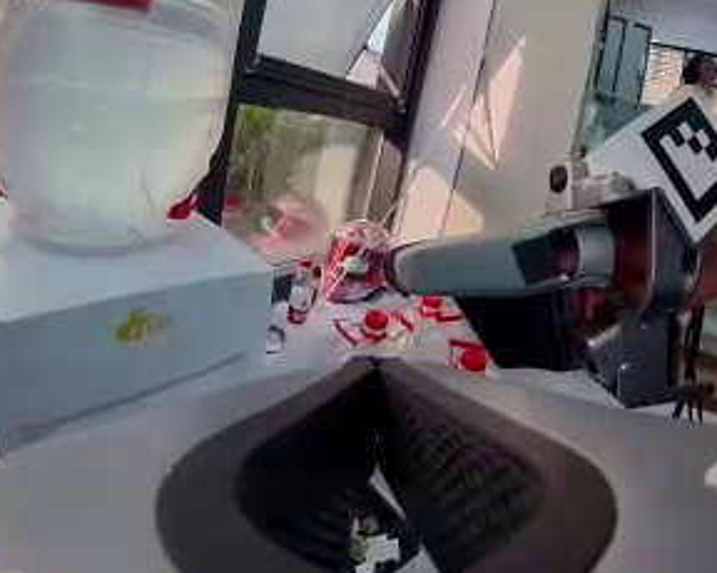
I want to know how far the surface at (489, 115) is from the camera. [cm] 127.5
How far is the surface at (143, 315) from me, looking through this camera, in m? 0.301
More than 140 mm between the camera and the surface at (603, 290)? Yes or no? Yes.
